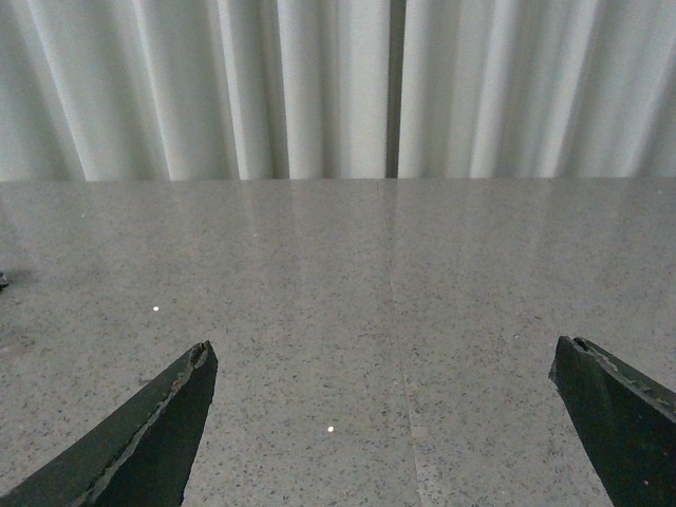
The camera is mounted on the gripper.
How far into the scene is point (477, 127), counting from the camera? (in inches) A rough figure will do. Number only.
26

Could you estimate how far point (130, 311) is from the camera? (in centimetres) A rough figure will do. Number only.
38

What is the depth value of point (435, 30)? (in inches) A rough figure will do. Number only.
23

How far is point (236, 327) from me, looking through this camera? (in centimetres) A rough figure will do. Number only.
36

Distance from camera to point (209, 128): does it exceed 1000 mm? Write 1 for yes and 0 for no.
0

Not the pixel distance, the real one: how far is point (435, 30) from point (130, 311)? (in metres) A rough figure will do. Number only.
0.53

